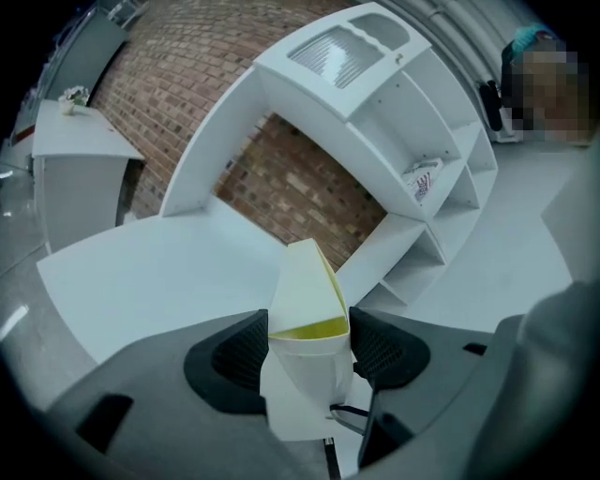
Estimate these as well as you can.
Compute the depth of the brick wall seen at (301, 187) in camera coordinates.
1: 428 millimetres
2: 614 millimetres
2: 614 millimetres

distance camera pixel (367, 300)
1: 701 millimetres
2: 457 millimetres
1: 701 millimetres

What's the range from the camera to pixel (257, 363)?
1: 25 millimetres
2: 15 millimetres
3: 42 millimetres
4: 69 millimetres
4: 69 millimetres

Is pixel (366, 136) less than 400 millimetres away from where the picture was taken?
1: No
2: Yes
1: No

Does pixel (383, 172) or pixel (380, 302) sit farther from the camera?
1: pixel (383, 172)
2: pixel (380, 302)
2: pixel (380, 302)

